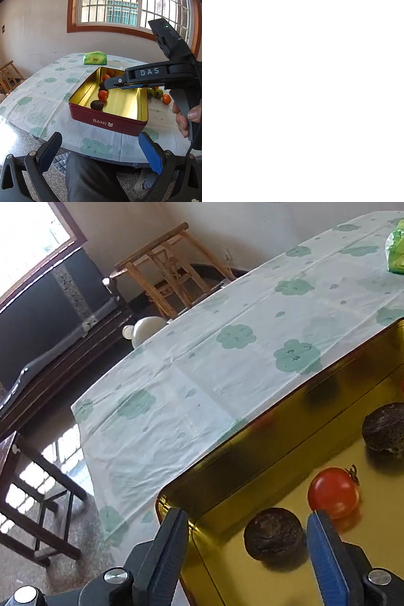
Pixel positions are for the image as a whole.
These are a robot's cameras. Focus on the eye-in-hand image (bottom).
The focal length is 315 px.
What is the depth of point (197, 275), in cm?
129.2
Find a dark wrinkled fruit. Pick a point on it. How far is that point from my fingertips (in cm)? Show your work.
Where the fingertips would meet: at (248, 521), depth ≈ 12.9 cm
Dark wrinkled fruit: at (274, 538), depth ≈ 17.5 cm
Ahead = object depth - fingertip depth = 17.5 - 12.9 = 4.6 cm
Right of the fingertips ≈ 1.6 cm
Down from the fingertips ≈ 2.3 cm
Total distance = √(ahead² + right² + down²) = √(4.6² + 1.6² + 2.3²) = 5.4 cm
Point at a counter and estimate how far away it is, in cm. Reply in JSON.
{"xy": [193, 374], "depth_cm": 36.0}
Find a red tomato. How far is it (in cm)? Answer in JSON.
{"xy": [334, 493], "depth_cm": 17.7}
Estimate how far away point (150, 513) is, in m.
0.255
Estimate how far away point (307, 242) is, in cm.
51.3
